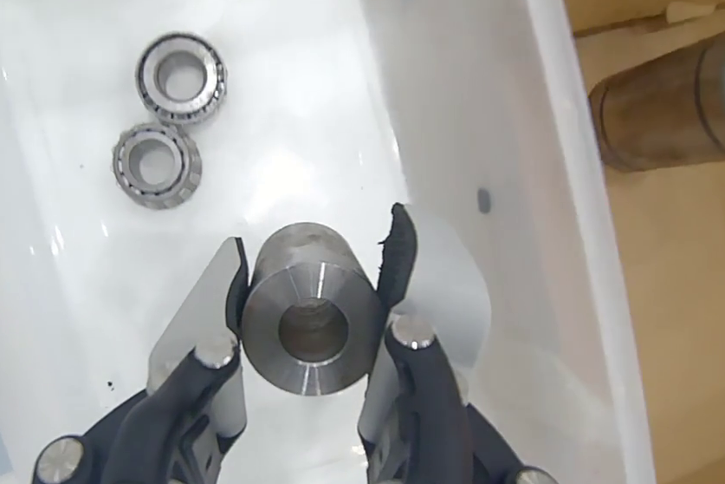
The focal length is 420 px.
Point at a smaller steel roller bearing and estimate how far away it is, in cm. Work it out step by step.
Location: (181, 55)
Opposite edges: (181, 33), (181, 124)
Span in pixels = 124 − 33 = 91 px
Real span ≈ 3.8 cm
Distance from the camera = focal length × real span / span in pixels = 420 × 3.8 / 91 = 17.5 cm
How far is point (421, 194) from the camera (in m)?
0.19
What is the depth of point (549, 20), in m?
0.10
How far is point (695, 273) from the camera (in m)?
0.21
